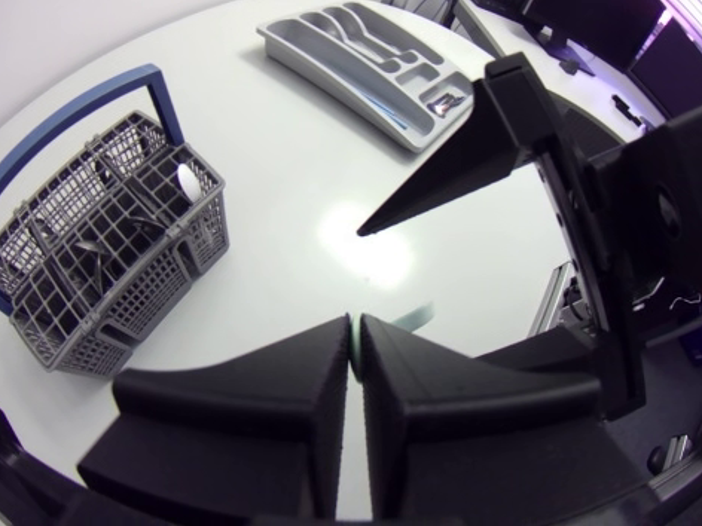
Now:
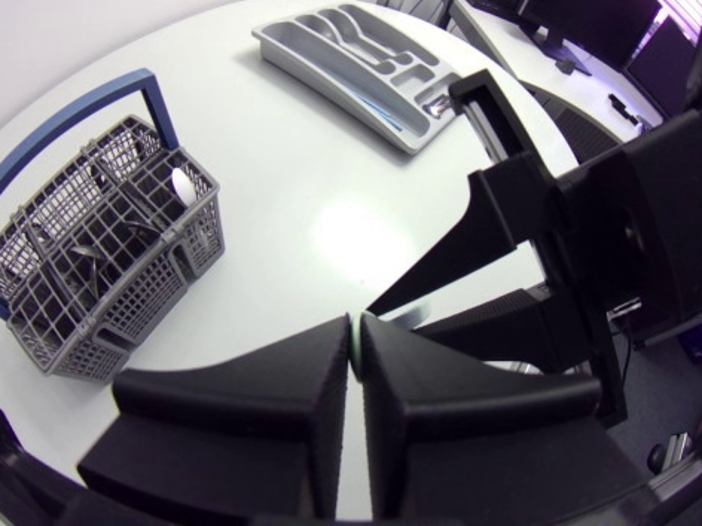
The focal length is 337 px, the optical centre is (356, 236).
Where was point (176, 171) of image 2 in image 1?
[181, 167]
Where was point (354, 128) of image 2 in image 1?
[359, 126]
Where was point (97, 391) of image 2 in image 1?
[99, 387]
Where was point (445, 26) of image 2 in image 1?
[449, 25]
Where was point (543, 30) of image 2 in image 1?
[547, 30]
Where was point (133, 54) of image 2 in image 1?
[134, 51]
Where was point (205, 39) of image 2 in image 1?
[210, 36]
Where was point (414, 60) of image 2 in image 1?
[418, 58]
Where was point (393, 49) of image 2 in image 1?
[398, 48]
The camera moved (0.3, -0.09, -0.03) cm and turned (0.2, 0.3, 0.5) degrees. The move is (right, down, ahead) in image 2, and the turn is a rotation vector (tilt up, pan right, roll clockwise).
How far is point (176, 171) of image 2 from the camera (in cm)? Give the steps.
In image 1: (181, 167)
Lens distortion: too large to triangulate
Estimated depth ≈ 22.3 cm
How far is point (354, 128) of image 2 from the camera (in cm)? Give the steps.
In image 1: (359, 126)
Lens distortion: small
With the camera's turn undone = (359, 126) rotated by (-0.2, -0.3, -0.5) degrees = (356, 127)
Disparity in x = 356 − 354 = 2 px, too small to triangulate
Estimated depth ≈ 50.3 cm
